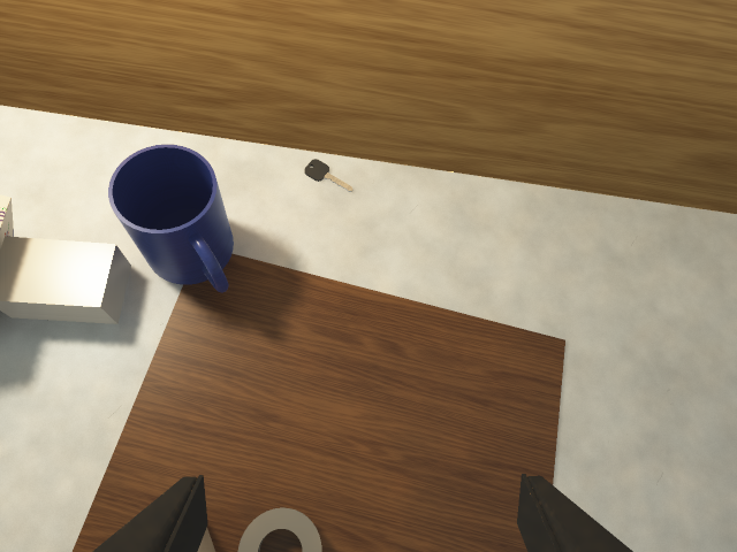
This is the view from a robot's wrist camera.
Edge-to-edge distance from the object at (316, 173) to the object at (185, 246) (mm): 94
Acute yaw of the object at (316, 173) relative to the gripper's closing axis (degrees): 32
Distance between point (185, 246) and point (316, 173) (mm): 171
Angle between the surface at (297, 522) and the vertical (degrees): 90
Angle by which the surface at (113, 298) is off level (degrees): 90
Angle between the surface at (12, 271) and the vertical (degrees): 90
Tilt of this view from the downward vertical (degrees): 24
